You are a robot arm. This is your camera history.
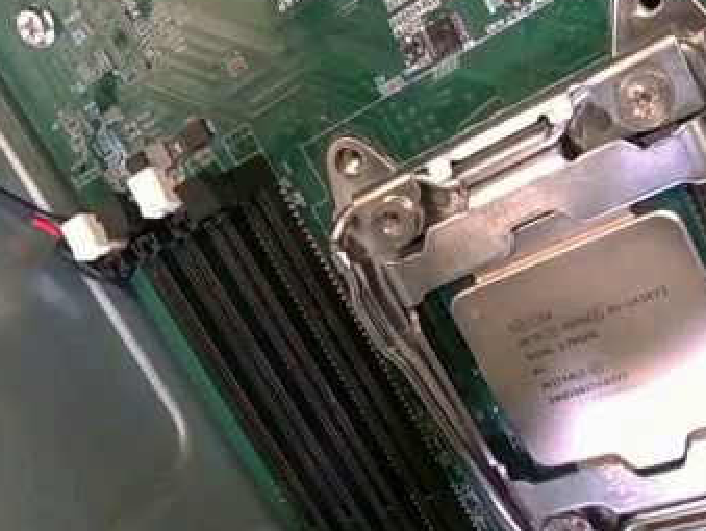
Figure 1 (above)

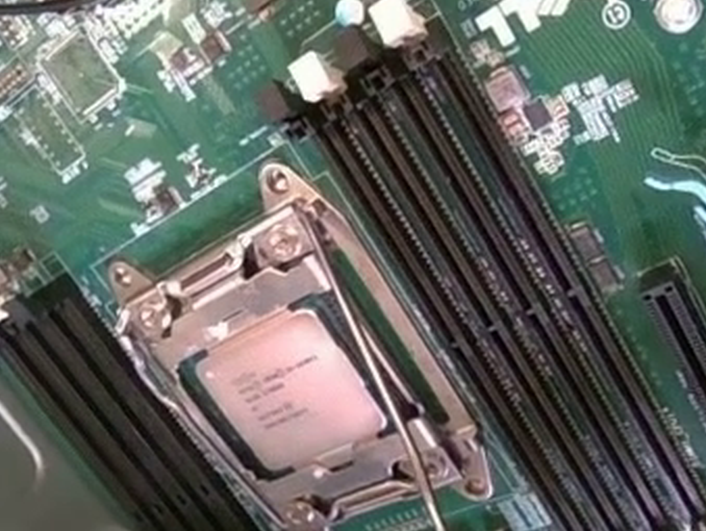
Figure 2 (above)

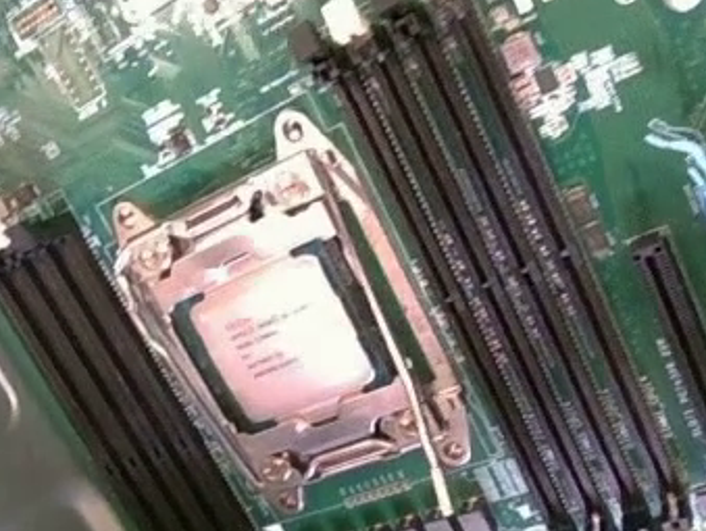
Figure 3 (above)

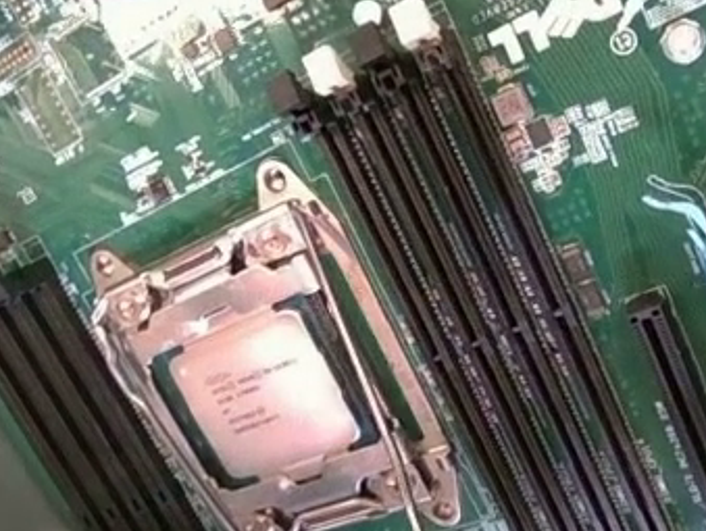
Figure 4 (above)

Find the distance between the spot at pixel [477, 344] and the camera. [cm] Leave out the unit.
19.0
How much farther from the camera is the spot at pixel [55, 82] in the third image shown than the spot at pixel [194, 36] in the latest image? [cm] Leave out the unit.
3.0
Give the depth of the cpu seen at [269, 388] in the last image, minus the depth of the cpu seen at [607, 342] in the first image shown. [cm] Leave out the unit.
7.2
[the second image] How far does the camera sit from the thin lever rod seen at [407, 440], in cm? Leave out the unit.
20.8
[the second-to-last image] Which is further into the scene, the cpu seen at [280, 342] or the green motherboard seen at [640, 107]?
cpu
